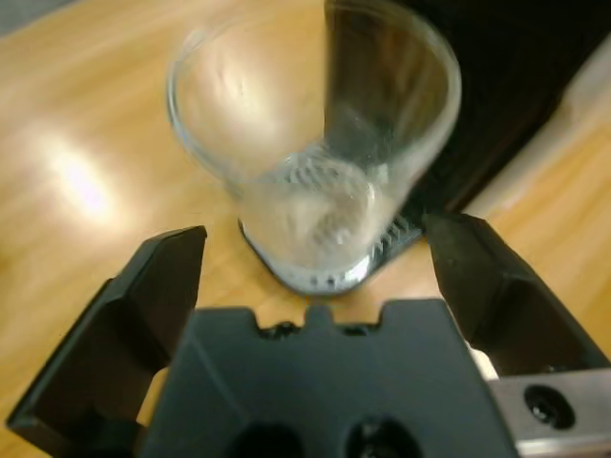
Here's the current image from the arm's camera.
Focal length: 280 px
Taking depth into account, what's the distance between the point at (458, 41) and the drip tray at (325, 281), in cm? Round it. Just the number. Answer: 10
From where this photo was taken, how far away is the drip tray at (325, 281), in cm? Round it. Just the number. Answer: 13
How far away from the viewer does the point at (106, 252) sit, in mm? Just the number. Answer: 170
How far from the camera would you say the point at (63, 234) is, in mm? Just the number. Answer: 175
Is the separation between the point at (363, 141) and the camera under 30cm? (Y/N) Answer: Y.
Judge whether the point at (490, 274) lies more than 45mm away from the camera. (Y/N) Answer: Y.
